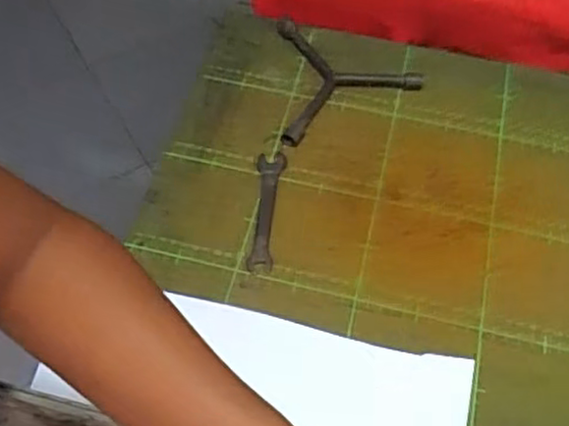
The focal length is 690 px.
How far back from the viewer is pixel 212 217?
602 millimetres

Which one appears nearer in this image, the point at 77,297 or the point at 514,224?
the point at 77,297

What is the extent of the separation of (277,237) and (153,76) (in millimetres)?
1438

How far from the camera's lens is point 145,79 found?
1.939m

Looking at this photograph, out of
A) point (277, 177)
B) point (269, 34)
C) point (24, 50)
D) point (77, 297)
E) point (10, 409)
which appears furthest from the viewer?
point (24, 50)

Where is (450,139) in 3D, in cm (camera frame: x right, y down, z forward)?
(15.8, -7.0, 66.1)

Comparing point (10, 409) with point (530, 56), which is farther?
point (530, 56)

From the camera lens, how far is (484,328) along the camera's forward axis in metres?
0.557

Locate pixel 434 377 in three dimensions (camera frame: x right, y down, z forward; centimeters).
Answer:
(11.6, 12.7, 53.5)

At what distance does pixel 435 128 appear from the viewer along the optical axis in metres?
0.668

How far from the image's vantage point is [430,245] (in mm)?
597

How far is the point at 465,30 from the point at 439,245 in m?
0.299

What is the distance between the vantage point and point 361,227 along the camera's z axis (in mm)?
604

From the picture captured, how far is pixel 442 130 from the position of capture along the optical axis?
667 millimetres

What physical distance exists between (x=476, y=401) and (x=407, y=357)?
0.060m

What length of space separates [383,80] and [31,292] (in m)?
0.426

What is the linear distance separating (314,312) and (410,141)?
0.670 ft

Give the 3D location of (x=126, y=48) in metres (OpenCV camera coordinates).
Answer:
(-0.448, -0.466, 1.940)

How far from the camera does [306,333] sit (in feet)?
1.802

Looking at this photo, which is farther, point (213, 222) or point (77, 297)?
point (213, 222)

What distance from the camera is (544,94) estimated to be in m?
0.675

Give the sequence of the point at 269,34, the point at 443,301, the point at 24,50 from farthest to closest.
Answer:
the point at 24,50
the point at 269,34
the point at 443,301

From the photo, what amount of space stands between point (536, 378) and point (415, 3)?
421 mm
